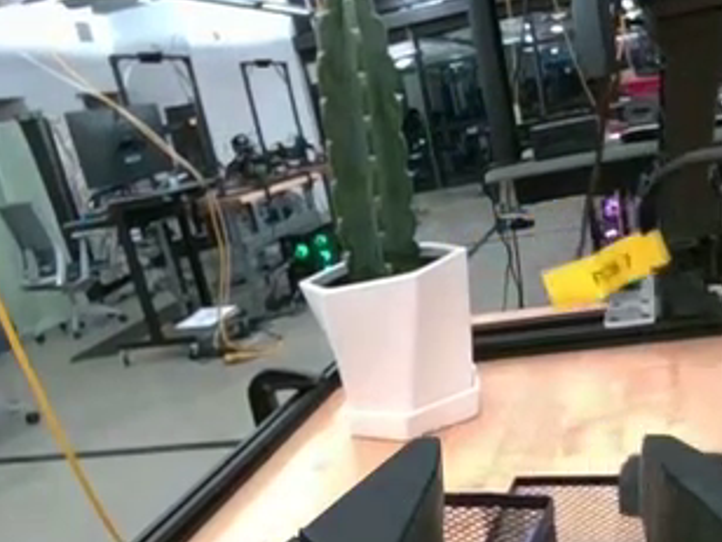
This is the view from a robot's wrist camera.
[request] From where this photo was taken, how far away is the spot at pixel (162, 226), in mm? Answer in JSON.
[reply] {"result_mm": 4595}
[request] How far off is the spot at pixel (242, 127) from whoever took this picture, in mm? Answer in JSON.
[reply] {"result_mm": 5392}
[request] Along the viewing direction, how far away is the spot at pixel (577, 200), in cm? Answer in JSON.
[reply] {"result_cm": 130.0}
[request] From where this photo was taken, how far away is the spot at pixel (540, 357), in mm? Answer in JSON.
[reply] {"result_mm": 745}
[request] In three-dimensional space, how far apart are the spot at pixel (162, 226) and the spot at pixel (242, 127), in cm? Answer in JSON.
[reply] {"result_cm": 112.2}
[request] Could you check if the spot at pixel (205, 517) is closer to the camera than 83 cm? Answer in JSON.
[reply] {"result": true}
